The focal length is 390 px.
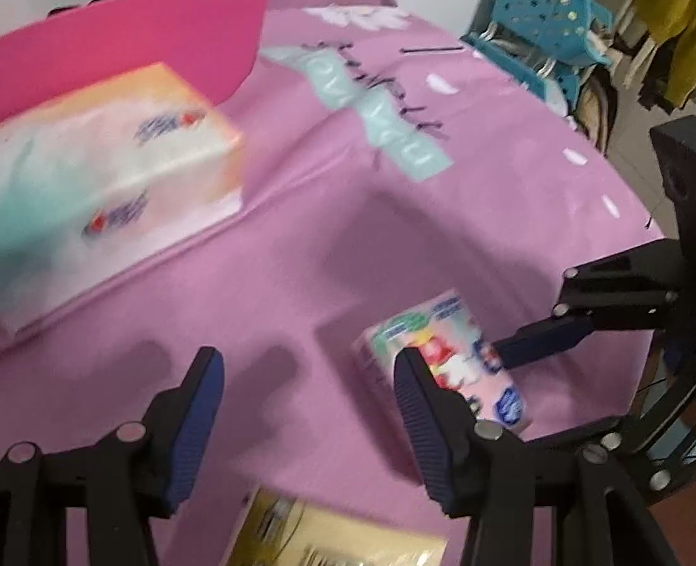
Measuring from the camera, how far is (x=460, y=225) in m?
0.23

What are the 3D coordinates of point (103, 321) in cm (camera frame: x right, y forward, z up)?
(-10.0, 13.7, -1.7)

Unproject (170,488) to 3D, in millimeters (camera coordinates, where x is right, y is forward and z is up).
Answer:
(-34, 63, -42)

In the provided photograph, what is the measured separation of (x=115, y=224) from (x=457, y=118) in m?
0.28

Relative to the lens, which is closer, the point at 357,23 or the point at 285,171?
the point at 285,171

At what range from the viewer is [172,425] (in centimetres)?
7.6

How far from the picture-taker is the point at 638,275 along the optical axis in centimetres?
15.7

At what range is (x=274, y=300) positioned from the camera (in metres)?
0.17

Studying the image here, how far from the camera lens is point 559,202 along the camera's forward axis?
28.5 cm

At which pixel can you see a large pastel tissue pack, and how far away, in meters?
[90,191], 0.107 meters

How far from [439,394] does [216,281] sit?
4.31 inches

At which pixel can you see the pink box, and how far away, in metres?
(103, 53), 0.133 metres

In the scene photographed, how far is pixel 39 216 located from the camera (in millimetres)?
96

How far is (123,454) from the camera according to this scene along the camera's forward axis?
0.06m

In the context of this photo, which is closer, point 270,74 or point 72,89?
point 72,89

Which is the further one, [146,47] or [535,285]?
[535,285]

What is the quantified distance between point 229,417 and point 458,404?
3.45 inches

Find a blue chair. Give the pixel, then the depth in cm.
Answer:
(544, 21), 57.9 cm

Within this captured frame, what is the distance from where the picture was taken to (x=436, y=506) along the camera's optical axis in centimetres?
13.9

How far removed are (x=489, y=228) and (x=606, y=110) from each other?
111.7 centimetres
